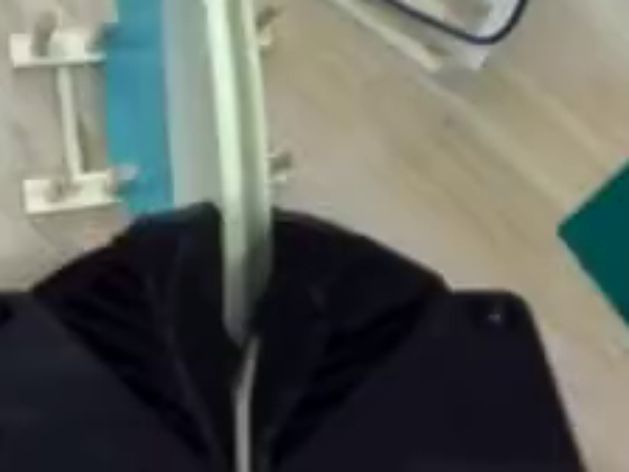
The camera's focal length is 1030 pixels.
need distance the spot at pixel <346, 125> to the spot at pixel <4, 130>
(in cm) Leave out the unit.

17.1

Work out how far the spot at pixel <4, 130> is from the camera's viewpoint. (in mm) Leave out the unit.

471

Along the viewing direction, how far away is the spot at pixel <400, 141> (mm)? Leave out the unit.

535

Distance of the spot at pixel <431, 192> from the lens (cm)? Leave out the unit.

54.0

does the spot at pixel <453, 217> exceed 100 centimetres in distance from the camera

no

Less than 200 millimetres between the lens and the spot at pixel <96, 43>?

no

